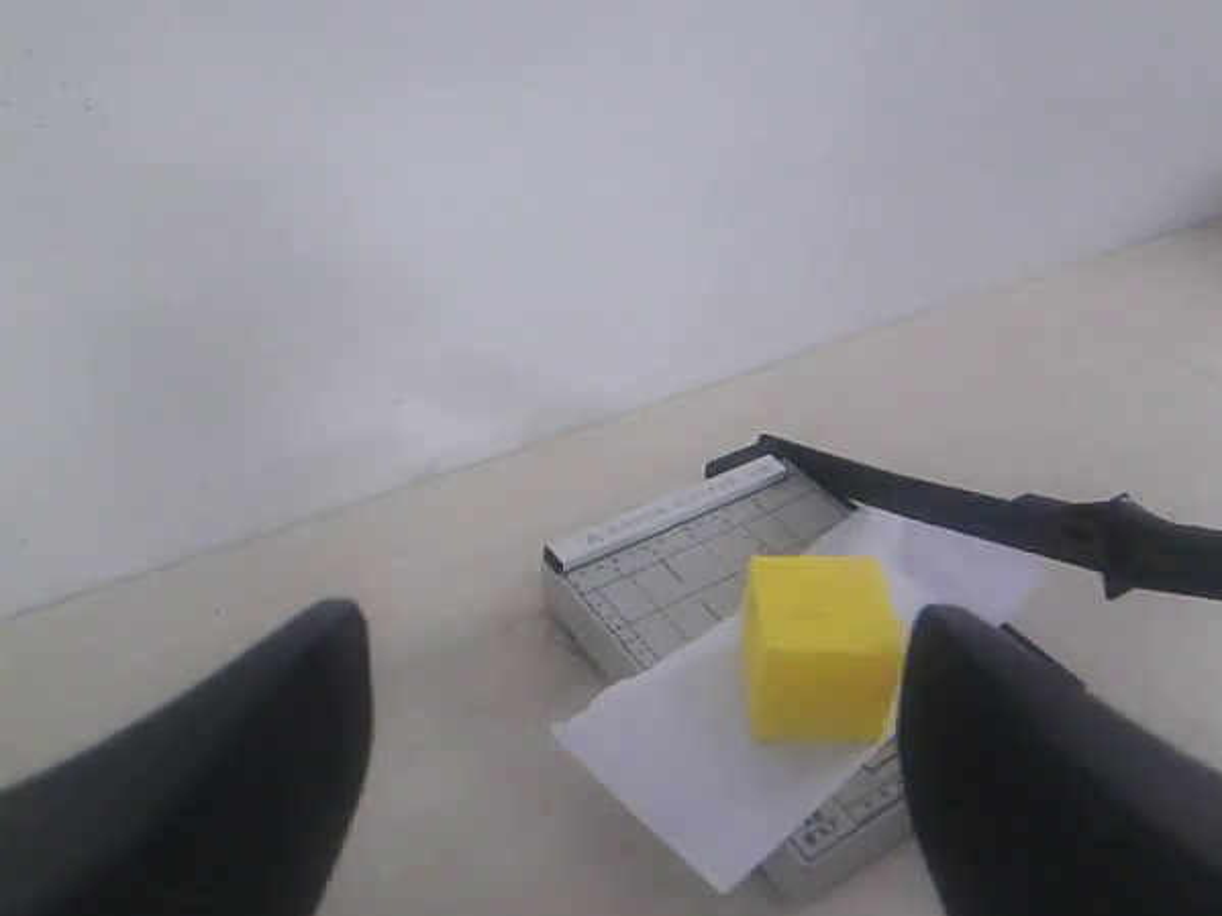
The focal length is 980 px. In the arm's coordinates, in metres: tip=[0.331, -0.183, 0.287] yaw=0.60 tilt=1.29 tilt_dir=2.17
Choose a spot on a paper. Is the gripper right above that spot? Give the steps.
Paper: at (664, 739)
Spot straight below the gripper: below the picture
Gap right in the picture: about 0.025 m
Gap up in the picture: about 0.206 m
Picture right, in the arm's axes = (cos(yaw), sin(yaw)) = (cos(0.60), sin(0.60)) = (0.825, 0.565)
Picture up, in the arm's axes = (-sin(yaw), cos(yaw)) = (-0.565, 0.825)
Move = gap right * picture right + gap up * picture up = 0.025 * (0.825, 0.565) + 0.206 * (-0.565, 0.825) = (-0.096, 0.184) m
Goal = tip + move = (0.331, -0.183) + (-0.096, 0.184) = (0.235, 0.001) m
Distance to move = sqrt((-0.096)^2 + 0.184^2) = 0.208 m
Lined up (within 0.02 m)? 0.208 >= 0.02, so no
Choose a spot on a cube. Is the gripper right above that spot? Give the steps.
Cube: at (823, 643)
Spot straight below the gripper: below the picture
Gap right in the picture: about 0.090 m
Gap up in the picture: about 0.212 m
Picture right, in the arm's axes = (cos(yaw), sin(yaw)) = (cos(0.60), sin(0.60)) = (0.825, 0.565)
Picture up, in the arm's axes = (-sin(yaw), cos(yaw)) = (-0.565, 0.825)
Move = gap right * picture right + gap up * picture up = 0.090 * (0.825, 0.565) + 0.212 * (-0.565, 0.825) = (-0.046, 0.226) m
Goal = tip + move = (0.331, -0.183) + (-0.046, 0.226) = (0.285, 0.043) m
Distance to move = sqrt((-0.046)^2 + 0.226^2) = 0.231 m
Lined up (within 0.02 m)? 0.231 >= 0.02, so no
